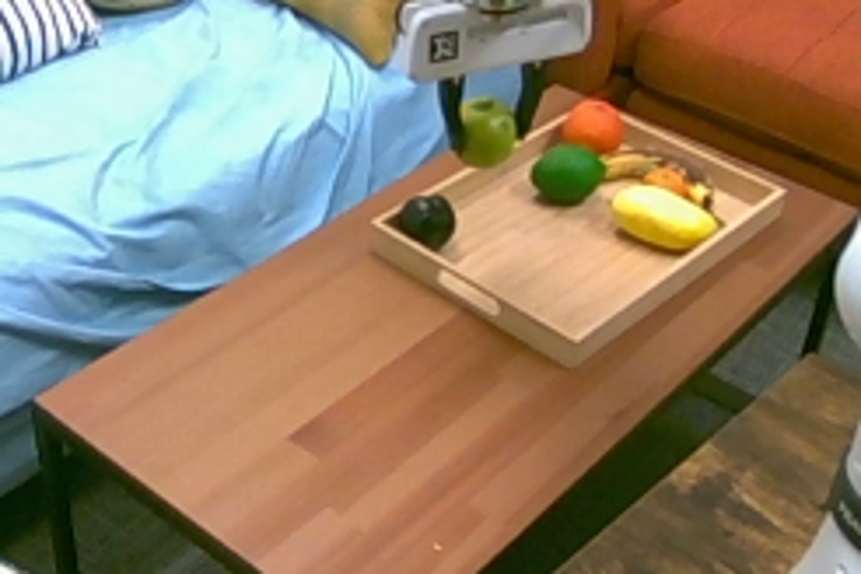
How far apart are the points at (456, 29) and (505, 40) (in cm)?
5.6
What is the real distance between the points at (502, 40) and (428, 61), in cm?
7.9
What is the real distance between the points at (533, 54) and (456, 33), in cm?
9.2
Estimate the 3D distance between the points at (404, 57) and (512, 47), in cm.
11.4
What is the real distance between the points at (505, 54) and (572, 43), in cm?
7.4
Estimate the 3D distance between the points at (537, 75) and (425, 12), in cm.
15.6
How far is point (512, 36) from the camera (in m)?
1.371
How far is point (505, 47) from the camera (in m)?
1.375
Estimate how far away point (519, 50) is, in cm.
138.2
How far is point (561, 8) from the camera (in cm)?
137.6
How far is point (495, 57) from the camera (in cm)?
137.7
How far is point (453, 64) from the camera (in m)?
1.365
